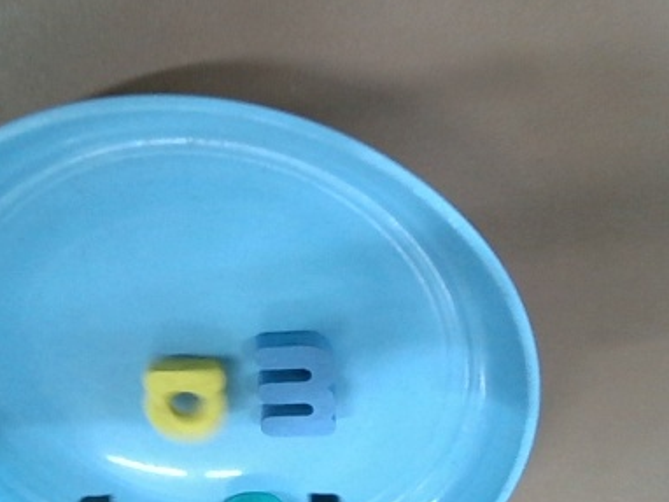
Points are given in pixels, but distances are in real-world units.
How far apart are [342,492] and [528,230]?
11.0 centimetres

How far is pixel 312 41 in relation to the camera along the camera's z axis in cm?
16.8

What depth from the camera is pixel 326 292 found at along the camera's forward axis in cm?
19.7

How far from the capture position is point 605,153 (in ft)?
0.608

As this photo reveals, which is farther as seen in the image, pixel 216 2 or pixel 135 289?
pixel 135 289

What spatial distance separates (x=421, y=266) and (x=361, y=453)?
74 mm

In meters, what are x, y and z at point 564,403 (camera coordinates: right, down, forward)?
(0.073, 0.049, 0.226)

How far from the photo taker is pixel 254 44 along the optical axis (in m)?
0.167

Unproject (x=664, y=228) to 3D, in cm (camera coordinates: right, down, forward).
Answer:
(8.9, -0.6, 19.7)

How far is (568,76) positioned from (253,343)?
0.112 m

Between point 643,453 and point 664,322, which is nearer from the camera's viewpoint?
point 664,322

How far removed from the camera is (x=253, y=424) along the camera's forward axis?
0.724 feet

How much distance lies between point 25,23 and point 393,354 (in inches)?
5.37

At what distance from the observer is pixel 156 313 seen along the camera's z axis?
0.198 m

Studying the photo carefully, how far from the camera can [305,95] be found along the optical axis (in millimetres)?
174

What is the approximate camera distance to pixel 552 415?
0.747 ft

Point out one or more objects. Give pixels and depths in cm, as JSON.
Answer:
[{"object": "blue plate", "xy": [39, 284], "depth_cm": 19.1}]

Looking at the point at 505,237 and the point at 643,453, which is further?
the point at 643,453
